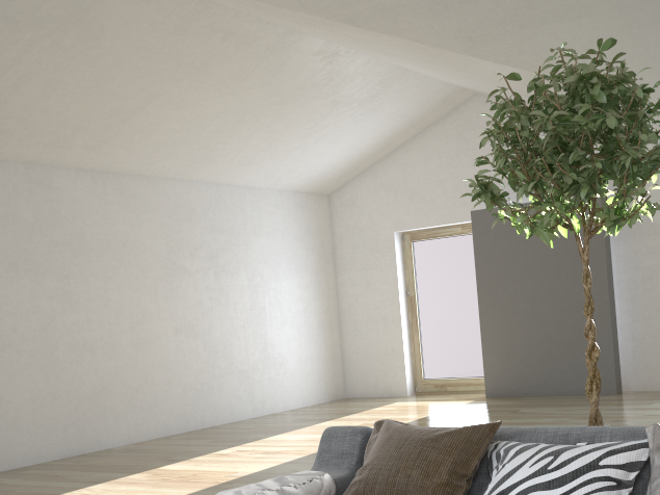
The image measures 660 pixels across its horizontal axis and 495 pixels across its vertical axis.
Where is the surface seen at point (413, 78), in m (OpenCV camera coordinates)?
(0.92, -1.84, 10.29)

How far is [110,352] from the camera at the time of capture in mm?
9274

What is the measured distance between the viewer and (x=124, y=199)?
967 cm

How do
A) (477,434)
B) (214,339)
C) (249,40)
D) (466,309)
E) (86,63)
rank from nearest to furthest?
1. (477,434)
2. (86,63)
3. (249,40)
4. (214,339)
5. (466,309)

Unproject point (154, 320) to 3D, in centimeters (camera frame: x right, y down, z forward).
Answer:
(-185, 78, 980)

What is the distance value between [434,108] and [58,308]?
5.08 meters

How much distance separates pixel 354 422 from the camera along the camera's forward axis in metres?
9.47

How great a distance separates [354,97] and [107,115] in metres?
2.82

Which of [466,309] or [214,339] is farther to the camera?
[466,309]

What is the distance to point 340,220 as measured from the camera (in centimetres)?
1253

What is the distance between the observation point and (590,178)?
3.08m

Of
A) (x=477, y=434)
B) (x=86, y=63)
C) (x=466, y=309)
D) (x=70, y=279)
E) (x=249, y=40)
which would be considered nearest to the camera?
(x=477, y=434)

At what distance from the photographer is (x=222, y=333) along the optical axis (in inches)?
418

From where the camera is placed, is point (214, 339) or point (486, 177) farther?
point (214, 339)

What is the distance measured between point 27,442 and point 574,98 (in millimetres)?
6706

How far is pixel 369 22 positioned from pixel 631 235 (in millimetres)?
4912

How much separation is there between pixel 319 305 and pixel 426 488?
9.31 m

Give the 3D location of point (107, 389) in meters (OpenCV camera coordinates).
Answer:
(-2.21, 1.41, 9.18)

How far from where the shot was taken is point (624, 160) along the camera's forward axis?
10.0ft

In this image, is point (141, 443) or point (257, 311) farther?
point (257, 311)

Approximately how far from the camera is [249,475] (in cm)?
671

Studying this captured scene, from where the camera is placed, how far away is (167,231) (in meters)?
10.1

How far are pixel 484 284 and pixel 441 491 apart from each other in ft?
26.8
